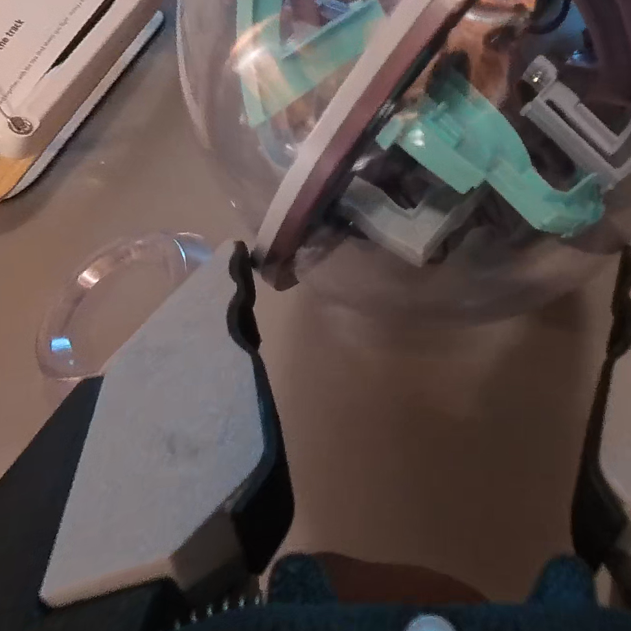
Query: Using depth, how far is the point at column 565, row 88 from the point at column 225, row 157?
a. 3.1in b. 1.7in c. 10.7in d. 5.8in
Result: a.
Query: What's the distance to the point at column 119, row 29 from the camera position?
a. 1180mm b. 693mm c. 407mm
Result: c.
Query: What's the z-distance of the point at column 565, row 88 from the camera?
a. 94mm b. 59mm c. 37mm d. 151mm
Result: a.
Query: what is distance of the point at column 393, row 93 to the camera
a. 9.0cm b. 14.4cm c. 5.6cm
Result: a.
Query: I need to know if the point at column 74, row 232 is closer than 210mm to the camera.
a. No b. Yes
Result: a.
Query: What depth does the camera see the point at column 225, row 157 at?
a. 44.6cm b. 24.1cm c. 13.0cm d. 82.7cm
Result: c.
